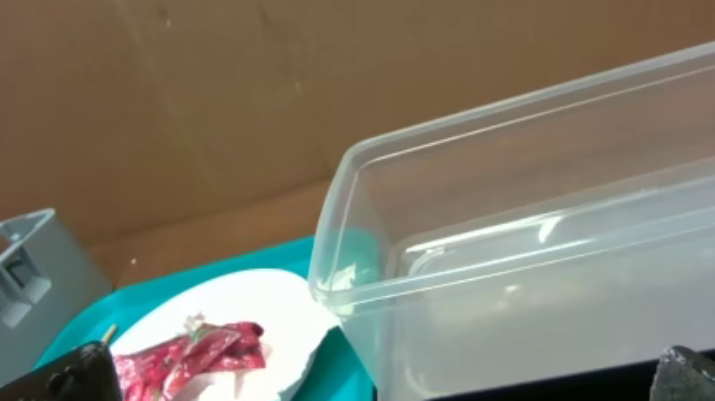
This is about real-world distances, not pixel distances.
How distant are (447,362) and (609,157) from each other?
8.78 inches

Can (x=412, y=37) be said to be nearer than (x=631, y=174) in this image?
No

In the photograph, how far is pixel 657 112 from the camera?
0.388 metres

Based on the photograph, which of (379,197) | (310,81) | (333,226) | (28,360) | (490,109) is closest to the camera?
(333,226)

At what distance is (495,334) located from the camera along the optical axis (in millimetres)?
268

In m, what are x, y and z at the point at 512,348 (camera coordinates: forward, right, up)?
(0.271, 0.075, -0.071)

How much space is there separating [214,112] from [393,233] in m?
0.294

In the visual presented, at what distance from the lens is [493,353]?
275 mm

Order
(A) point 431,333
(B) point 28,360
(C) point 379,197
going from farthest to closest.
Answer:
(B) point 28,360 → (C) point 379,197 → (A) point 431,333

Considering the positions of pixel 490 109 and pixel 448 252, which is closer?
pixel 490 109

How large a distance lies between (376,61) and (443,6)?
90 mm

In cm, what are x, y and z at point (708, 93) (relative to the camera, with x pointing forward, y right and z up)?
(37.6, 24.7, 7.5)

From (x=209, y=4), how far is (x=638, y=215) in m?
0.452

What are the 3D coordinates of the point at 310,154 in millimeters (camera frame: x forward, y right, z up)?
(649, -53, 54)

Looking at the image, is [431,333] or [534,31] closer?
[431,333]

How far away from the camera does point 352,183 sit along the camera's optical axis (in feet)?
1.281

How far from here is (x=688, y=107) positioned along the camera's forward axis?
0.383 m

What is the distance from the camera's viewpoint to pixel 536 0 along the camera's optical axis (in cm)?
54.2

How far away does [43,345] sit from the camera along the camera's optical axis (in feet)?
1.648

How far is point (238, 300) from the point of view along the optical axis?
1.509 feet

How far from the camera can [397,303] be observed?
267 millimetres

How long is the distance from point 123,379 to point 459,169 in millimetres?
282

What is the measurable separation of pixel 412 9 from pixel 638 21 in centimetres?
22.9
